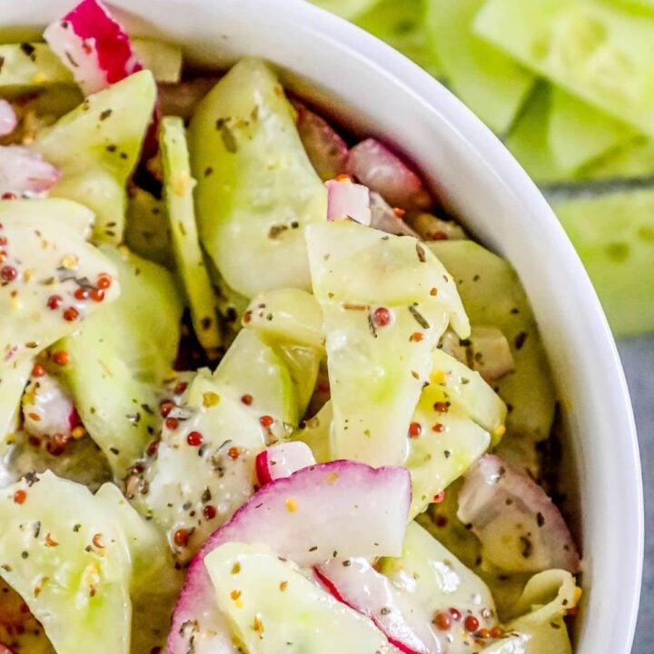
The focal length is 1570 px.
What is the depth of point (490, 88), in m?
0.31
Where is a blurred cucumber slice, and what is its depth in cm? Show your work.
Position in the image: (581, 131)
Edge pixels: (549, 117), (626, 142)
Apparent size = sqrt((626 - 549)**2 + (142 - 117)**2) = 81 px
True size ~ 1.6 cm
Depth = focal length * true size / apparent size = 1570 * 1.6 / 81 = 31.0 cm
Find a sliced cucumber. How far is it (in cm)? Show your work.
Position in the image: (378, 331)
Edge pixels: (376, 230), (380, 464)
Apparent size = sqrt((380 - 376)**2 + (464 - 230)**2) = 234 px
True size ~ 3.6 cm
Depth = focal length * true size / apparent size = 1570 * 3.6 / 234 = 24.2 cm
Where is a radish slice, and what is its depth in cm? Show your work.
Position in the image: (515, 520)
Edge pixels: (468, 470), (573, 573)
Apparent size = sqrt((573 - 468)**2 + (573 - 470)**2) = 147 px
True size ~ 2.4 cm
Depth = focal length * true size / apparent size = 1570 * 2.4 / 147 = 25.6 cm
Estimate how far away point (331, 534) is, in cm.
23.7
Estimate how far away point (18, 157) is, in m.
0.26
